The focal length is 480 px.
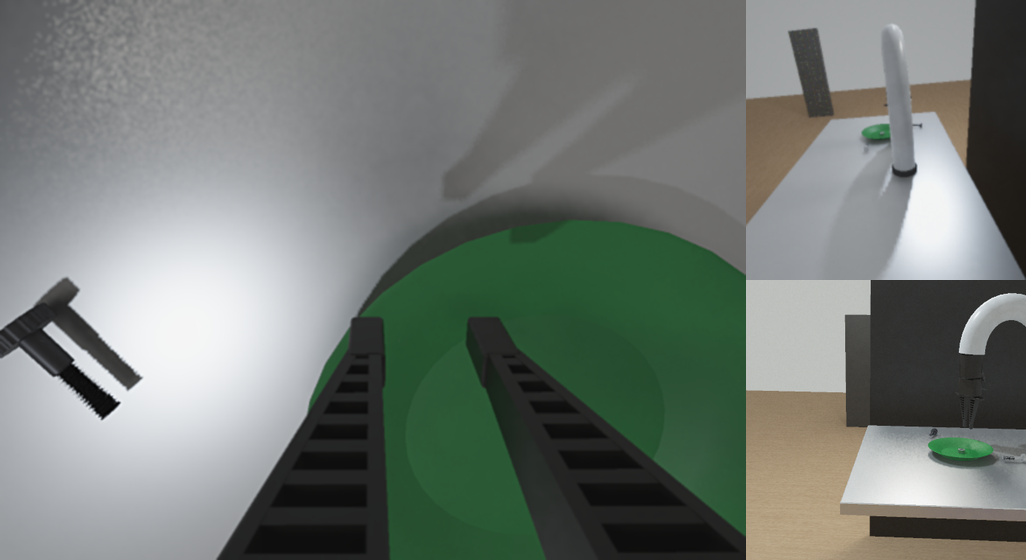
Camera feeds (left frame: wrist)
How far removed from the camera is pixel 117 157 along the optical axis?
0.17 metres

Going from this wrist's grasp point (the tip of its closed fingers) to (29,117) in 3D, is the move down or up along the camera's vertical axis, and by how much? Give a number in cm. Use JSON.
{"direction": "up", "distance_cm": 7.1}

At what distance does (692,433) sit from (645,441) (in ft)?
0.06

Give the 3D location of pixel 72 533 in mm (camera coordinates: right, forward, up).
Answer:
(-143, 230, -120)

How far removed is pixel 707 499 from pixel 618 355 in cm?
7.6

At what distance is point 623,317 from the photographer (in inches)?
7.31

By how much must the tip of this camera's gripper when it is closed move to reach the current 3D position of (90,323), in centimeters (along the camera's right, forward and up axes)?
(-12.8, 6.6, -0.4)

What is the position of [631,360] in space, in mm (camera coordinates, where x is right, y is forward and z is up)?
(104, 195, -32)

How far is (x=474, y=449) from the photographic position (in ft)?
0.69

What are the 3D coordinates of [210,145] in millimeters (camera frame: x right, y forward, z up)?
(-58, 173, 48)

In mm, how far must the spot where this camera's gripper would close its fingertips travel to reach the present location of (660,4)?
135

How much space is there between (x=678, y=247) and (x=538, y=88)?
0.07 meters

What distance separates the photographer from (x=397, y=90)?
0.548 feet

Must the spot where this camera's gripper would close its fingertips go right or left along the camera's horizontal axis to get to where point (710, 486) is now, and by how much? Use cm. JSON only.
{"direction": "right", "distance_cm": 12.7}

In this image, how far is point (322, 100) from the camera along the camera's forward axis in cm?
16.8

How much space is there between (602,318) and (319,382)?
11.1 cm

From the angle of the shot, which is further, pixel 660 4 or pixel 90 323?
pixel 90 323

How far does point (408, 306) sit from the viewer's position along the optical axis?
0.565 ft

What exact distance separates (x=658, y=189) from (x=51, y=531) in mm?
304

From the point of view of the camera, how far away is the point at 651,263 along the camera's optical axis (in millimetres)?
166

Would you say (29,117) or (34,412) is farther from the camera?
(34,412)

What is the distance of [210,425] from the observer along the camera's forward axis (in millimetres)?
210

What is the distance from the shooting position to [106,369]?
0.20 m

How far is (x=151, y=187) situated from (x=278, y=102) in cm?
5.7

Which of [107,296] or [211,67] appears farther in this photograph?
[107,296]
